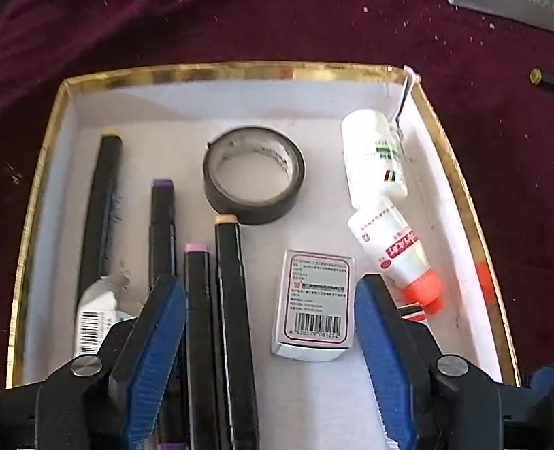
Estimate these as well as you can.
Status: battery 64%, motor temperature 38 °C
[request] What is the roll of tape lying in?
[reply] A white tray with a gold rim
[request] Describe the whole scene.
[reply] A shallow white tray with a shiny gold rim sits on a dark reddish-purple cloth. Inside it are several dark markers, a roll of tape, a small box with a barcode, a white bottle and a white tube with a red cap, among other things. Two dark gripper fingers with blue parts reach in from the bottom of the view.
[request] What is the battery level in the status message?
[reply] The battery level is 64%.
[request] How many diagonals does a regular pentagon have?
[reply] A regular pentagon has five diagonals.
[request] Relative to the camera, is the gold-rimmed tray seen at 459,184 nearer than pixel 227,110? True or false?
[reply] true
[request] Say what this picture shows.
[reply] A robot or hand-held gripper is positioned over a white, gold-rimmed tray holding markers, a roll of tape, small bottles and a small box.
